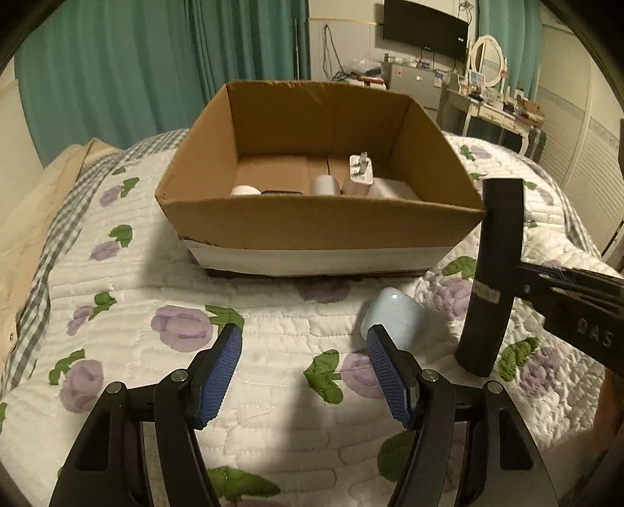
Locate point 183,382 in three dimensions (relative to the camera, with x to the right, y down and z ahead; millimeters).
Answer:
(-42, 40, 70)

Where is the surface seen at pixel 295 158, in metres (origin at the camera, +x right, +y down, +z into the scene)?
(-0.010, -0.139, 0.287)

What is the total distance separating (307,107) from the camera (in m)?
0.233

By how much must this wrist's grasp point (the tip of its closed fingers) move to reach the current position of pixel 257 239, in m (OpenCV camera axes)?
(-0.027, -0.051, 0.013)

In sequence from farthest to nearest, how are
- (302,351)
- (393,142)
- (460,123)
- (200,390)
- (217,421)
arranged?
(460,123) > (393,142) > (302,351) > (217,421) > (200,390)

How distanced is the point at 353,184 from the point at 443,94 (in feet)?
6.679

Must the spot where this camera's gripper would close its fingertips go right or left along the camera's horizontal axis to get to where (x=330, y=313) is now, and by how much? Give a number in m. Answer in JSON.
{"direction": "right", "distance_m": 0.022}

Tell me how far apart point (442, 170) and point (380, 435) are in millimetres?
222

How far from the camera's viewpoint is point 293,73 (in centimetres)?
149.5

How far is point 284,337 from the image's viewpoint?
0.569 feet

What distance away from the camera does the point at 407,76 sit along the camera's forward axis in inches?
43.24

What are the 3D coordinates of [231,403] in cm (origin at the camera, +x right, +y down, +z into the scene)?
(-4.4, 8.3, 12.6)

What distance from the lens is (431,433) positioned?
0.159 feet

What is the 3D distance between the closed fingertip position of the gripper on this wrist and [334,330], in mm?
58

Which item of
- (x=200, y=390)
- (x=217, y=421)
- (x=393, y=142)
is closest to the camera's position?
(x=200, y=390)

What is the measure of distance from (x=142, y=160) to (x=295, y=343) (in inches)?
14.76

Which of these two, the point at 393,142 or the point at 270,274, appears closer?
the point at 270,274

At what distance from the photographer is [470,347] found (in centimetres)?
14.2

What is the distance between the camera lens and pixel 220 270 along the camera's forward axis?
0.602 feet

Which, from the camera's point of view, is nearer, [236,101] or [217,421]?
[217,421]

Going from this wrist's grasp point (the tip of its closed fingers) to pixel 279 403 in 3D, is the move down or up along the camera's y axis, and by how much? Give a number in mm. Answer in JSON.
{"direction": "down", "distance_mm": 52}

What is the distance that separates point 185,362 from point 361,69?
1769mm

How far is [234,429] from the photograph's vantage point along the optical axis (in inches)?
4.55

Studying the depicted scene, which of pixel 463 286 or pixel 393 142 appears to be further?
pixel 393 142

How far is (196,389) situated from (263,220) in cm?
9.2

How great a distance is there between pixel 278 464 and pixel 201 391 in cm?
8.8

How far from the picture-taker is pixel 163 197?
11.8 centimetres
